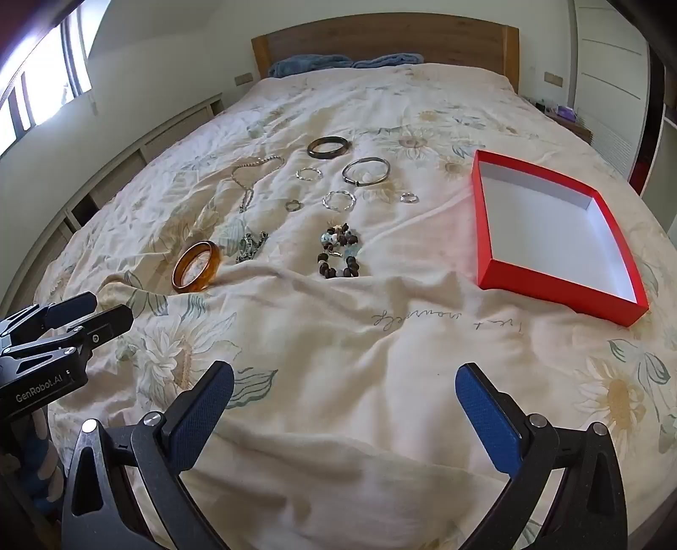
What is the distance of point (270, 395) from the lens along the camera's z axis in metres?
0.163

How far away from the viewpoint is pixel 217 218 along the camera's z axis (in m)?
0.339

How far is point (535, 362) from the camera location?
0.149 m

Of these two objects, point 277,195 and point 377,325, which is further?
point 277,195

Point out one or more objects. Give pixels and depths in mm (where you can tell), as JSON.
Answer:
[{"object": "red tray", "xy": [487, 237], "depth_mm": 187}, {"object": "beaded bracelet", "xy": [339, 256]}]

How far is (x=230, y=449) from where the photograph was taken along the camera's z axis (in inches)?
5.49

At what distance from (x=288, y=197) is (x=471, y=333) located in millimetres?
283

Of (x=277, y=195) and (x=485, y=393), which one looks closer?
(x=485, y=393)

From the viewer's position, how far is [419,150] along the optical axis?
14.46 inches

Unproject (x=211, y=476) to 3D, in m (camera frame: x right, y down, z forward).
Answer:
(-0.093, 0.132, 0.130)

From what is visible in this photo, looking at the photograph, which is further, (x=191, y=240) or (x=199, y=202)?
(x=199, y=202)

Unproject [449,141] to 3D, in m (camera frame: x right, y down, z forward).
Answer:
(0.186, -0.260, 0.382)

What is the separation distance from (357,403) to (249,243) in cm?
21.7

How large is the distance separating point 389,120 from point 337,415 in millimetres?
578

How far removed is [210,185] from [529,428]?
1.585ft

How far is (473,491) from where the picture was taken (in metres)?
0.103

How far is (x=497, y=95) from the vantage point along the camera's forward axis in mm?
771

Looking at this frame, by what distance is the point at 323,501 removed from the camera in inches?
4.66
